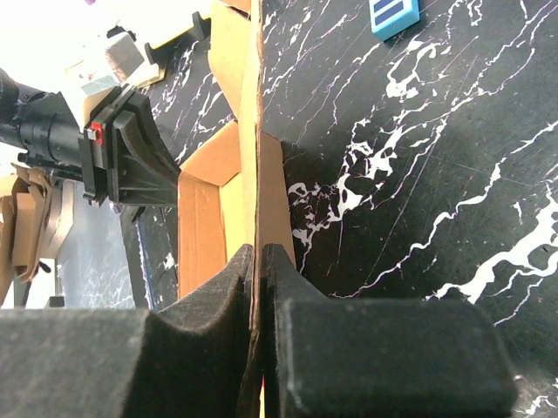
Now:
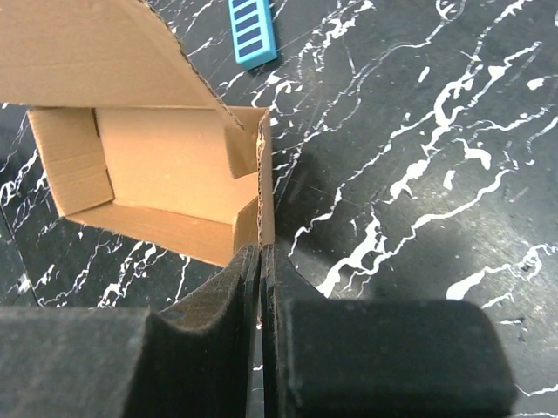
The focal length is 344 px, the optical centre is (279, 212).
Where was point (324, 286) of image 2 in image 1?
[471, 286]
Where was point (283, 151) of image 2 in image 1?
[424, 125]
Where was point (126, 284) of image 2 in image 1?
hidden
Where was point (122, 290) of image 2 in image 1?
hidden
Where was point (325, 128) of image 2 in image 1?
[481, 92]
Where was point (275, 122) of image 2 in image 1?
[415, 93]
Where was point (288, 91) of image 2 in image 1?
[432, 56]
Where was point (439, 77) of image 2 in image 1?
out of view
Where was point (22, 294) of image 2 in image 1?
[167, 270]
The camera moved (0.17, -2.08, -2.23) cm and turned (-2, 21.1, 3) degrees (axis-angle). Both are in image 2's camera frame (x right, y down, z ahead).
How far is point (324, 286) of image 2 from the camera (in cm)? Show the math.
In image 1: (471, 286)
Lens distortion: small
Without the rotation = (471, 286) rotated by (2, -21.1, -3) degrees = (330, 260)
Disparity in y = 260 - 286 = -26 px
Pixels from centre = 260 - 212 = 48 px
Depth = (focal length * move down - pixels from centre * move ahead) / disparity = (344 * (-2.08) - 48 * (-2.23)) / (-26) = (-715.52 - (-107.04)) / (-26) = -608.48 / (-26) = 23.4 cm
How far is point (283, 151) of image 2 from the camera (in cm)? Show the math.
In image 1: (424, 125)
Lens distortion: small
Without the rotation = (424, 125) rotated by (2, -21.1, -3) degrees = (286, 115)
Disparity in y = 115 - 151 = -36 px
Pixels from centre = 115 - 212 = -97 px
Depth = (focal length * move down - pixels from centre * move ahead) / disparity = (344 * (-2.08) - (-97) * (-2.23)) / (-36) = (-715.52 - 216.31) / (-36) = -931.83 / (-36) = 25.9 cm
